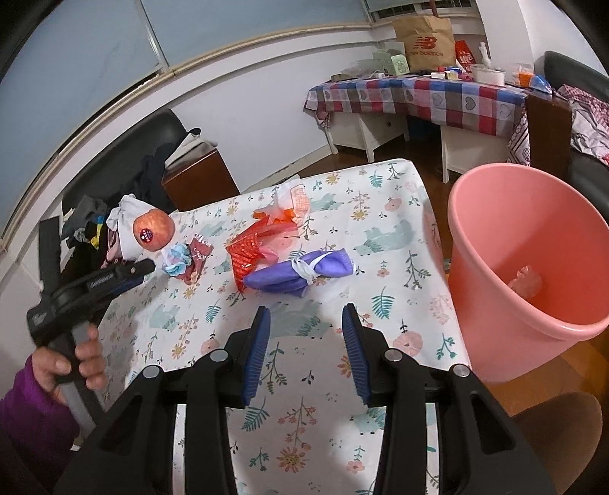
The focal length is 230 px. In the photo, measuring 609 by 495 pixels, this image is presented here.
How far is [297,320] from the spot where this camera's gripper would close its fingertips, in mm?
75

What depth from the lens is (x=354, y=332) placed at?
96 millimetres

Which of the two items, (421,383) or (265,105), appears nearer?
(421,383)

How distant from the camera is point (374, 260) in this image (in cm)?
21.8

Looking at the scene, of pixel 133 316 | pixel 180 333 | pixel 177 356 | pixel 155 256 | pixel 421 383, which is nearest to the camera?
pixel 421 383

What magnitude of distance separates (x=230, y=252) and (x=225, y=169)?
449 mm

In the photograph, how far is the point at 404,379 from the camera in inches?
2.50

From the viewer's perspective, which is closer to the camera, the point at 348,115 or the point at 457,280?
the point at 457,280

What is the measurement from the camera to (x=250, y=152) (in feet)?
4.448

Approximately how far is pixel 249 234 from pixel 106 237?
0.905 metres

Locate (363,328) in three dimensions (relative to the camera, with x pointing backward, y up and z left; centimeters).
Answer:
(-9.8, -3.4, -2.6)

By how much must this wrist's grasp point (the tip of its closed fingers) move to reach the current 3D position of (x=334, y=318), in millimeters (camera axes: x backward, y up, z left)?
(-60, -20, -23)

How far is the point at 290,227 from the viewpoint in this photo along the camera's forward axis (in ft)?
0.898

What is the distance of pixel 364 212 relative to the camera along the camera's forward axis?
0.273 metres

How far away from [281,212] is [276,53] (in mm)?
1396

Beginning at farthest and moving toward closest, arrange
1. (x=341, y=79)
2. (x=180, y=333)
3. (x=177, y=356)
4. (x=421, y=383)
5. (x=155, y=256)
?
(x=341, y=79)
(x=155, y=256)
(x=180, y=333)
(x=177, y=356)
(x=421, y=383)

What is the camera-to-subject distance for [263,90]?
46.29 inches

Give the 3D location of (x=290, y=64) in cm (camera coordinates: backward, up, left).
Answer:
(-115.0, 120.0, 9.8)

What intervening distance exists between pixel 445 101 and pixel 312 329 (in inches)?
39.16

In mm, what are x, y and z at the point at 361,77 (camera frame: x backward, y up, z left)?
(-1073, 1017, -325)

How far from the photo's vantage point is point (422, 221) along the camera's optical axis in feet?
0.724

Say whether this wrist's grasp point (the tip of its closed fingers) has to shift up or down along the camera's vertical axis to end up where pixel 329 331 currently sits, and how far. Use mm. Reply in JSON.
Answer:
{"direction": "down", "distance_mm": 29}

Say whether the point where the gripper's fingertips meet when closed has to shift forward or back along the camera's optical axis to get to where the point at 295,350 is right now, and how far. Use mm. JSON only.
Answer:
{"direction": "forward", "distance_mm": 49}

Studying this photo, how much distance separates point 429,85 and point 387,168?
786 millimetres

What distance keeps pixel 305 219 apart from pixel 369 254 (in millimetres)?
107

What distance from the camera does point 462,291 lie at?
0.525 ft
